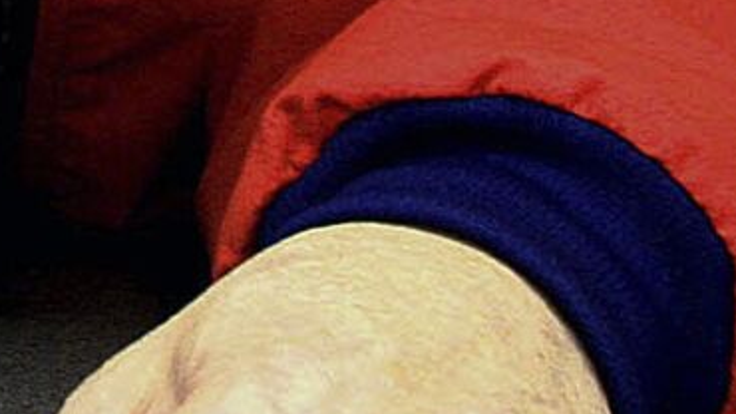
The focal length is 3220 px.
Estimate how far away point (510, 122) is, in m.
0.632
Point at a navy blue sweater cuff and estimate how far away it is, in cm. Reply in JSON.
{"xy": [559, 247], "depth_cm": 61.9}
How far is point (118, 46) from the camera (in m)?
0.792
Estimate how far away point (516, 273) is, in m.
0.613
